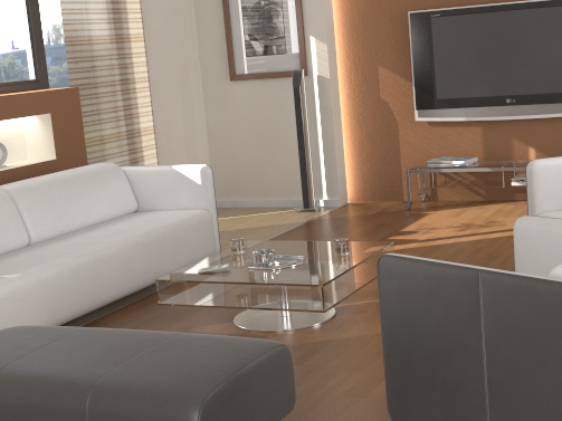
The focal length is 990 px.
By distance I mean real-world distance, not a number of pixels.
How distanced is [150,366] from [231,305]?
54.2 inches

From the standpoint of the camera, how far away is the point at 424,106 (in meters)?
7.97

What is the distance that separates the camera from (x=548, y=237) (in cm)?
361

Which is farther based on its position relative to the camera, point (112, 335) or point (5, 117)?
point (5, 117)

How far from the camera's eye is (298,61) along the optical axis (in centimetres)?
823

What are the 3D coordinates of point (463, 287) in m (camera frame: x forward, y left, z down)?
(3.03, -0.56, 0.24)

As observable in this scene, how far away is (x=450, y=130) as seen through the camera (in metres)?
8.00

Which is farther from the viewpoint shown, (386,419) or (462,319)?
(386,419)

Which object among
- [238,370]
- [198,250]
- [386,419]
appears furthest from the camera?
[198,250]

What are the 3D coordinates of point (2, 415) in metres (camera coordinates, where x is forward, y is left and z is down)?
(3.41, 0.94, 0.70)

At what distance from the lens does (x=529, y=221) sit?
3.68m

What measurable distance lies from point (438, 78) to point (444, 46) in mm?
260

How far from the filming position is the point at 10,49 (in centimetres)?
697

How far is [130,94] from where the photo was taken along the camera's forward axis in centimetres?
774

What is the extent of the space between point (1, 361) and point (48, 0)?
4323 millimetres

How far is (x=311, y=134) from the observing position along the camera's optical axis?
27.3 ft

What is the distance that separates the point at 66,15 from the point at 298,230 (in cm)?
227

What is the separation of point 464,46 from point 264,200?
218cm

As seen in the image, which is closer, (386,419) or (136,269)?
(386,419)

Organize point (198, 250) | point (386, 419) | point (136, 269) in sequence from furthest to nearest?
1. point (198, 250)
2. point (136, 269)
3. point (386, 419)

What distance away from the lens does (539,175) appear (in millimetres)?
5229

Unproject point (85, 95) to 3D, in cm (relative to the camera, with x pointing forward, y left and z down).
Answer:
(727, 142, -84)

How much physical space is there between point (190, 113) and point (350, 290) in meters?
4.16
